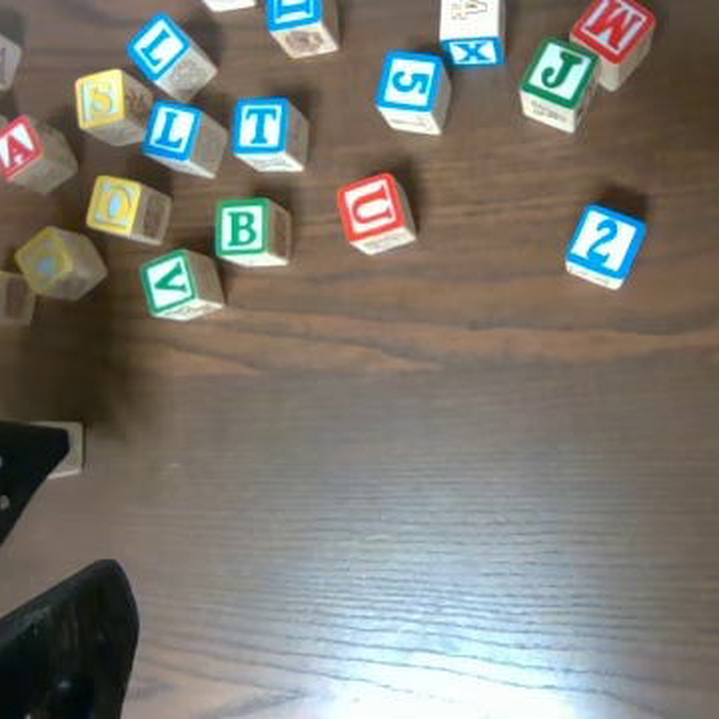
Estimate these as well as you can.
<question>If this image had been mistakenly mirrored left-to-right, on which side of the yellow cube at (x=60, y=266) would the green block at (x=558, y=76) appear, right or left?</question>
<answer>left</answer>
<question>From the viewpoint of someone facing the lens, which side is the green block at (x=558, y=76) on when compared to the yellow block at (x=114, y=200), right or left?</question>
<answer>left</answer>
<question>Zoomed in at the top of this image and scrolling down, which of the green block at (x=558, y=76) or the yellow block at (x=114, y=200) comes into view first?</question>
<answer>the green block</answer>
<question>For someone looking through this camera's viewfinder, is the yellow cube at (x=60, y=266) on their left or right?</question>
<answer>left</answer>
